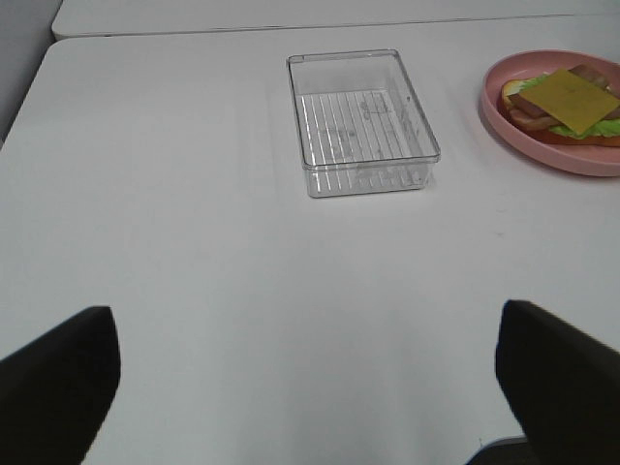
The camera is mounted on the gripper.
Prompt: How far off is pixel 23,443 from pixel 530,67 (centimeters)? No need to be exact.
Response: Straight line: 66 cm.

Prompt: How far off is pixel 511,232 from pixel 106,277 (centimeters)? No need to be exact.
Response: Straight line: 37 cm.

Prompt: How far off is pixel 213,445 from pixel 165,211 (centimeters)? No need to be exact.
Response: Straight line: 22 cm.

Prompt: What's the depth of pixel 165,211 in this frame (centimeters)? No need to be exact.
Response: Maybe 47 cm.

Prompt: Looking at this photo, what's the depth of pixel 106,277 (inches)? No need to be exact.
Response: Pixel 106,277 sits about 17 in away.

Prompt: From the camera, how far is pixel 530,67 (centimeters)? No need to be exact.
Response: About 61 cm.

